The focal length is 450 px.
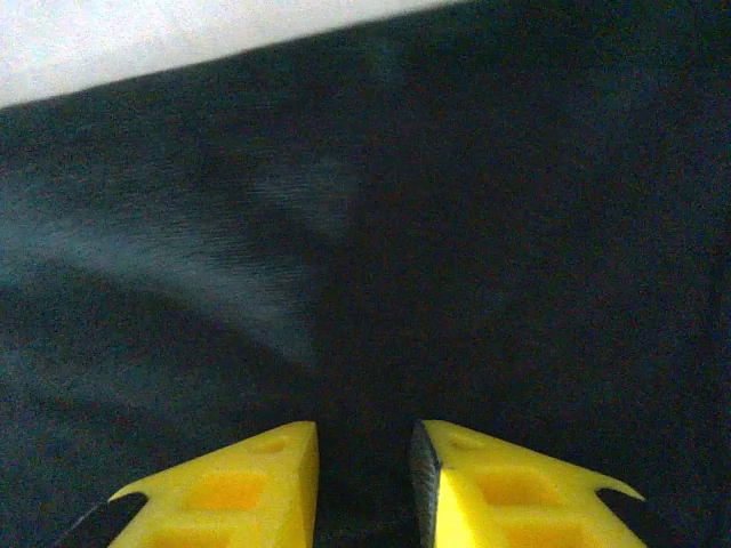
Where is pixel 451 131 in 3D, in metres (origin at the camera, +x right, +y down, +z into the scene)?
(0.015, -0.023, 0.073)

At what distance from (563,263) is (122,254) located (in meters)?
0.09

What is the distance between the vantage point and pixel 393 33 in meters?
0.07

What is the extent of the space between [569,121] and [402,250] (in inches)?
1.33

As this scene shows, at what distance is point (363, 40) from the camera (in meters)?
0.07

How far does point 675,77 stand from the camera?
0.238 ft

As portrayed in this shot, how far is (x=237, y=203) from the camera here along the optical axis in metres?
0.08

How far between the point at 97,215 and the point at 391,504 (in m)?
0.08

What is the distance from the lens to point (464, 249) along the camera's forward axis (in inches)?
3.06

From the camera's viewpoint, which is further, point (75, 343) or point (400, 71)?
point (75, 343)

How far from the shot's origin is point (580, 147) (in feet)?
0.24

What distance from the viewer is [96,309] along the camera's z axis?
9.6 centimetres

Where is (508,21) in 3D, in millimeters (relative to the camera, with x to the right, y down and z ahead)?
(24, -41, 71)

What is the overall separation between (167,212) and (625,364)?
0.295 feet

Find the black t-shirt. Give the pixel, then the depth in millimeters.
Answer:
[514,228], 76 millimeters

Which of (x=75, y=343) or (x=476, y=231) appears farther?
(x=75, y=343)

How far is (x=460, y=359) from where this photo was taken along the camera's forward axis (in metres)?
0.08
